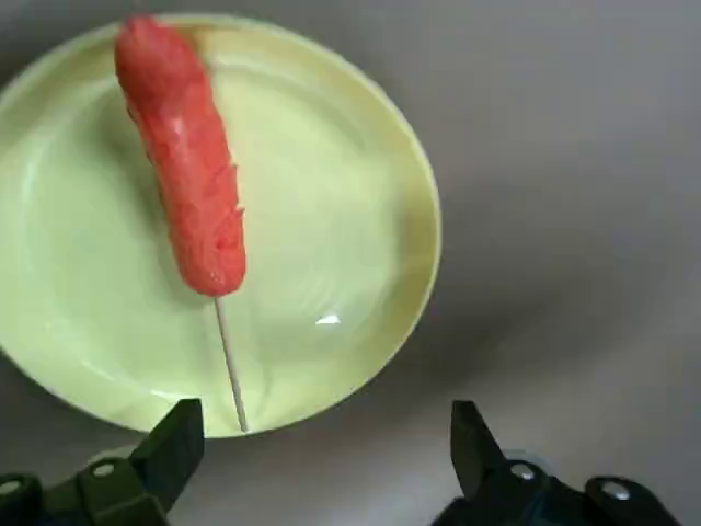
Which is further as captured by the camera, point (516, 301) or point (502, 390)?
point (502, 390)

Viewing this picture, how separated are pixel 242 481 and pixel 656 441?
32.8cm

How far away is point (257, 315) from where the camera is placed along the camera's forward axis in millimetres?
195

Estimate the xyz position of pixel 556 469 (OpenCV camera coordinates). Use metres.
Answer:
(0.158, 0.155, 0.325)

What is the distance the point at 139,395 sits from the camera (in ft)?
0.65

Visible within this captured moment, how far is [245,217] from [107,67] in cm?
6.9

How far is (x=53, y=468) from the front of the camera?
0.671ft

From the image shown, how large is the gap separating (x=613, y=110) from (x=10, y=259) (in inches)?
10.32

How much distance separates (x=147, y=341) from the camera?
189mm

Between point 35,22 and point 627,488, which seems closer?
point 627,488

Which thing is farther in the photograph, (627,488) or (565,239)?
(565,239)

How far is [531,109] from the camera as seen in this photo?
0.18m

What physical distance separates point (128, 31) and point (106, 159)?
5.3 centimetres

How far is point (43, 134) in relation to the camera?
0.14 m

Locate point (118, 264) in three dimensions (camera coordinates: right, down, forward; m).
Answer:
(-0.095, -0.002, 0.171)

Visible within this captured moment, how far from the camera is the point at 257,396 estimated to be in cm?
21.0

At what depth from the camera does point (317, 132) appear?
166 mm

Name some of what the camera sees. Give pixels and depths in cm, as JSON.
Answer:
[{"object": "sausages", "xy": [187, 166], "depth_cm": 14.0}, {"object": "yellow plate", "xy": [329, 219], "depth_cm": 18.4}]
